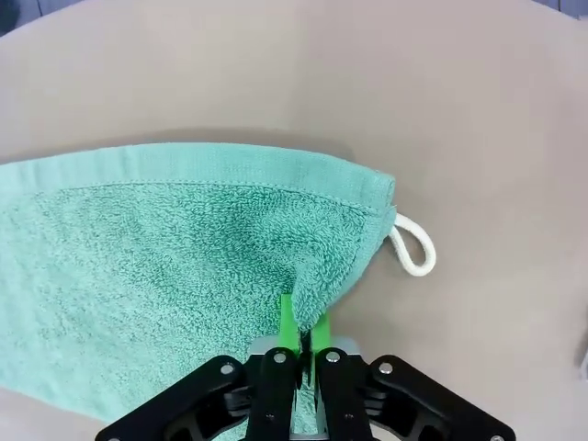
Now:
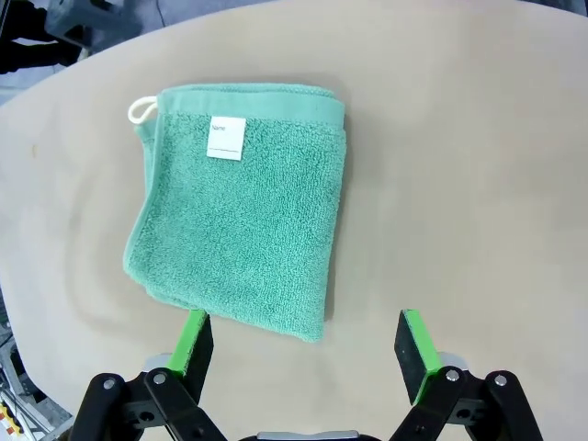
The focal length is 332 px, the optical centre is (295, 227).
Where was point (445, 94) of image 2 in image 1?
[323, 146]
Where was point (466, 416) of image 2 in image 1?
on the gripper
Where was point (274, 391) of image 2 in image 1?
out of view
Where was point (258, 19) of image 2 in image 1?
[52, 42]
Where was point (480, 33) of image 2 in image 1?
[391, 37]
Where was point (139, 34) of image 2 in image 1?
[15, 23]
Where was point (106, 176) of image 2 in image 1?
out of view
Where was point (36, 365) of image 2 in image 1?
out of view
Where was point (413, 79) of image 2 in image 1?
[271, 124]
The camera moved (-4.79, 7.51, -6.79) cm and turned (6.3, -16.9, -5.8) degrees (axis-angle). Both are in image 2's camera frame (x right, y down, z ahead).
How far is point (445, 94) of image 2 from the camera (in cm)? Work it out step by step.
Match in image 1: (323, 146)
Lens distortion: too large to triangulate
Depth by eye ≈ 19.8 cm
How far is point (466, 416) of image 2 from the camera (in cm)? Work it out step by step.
Match in image 1: it moves with the camera, so can't triangulate
Depth by eye ≈ 8.3 cm
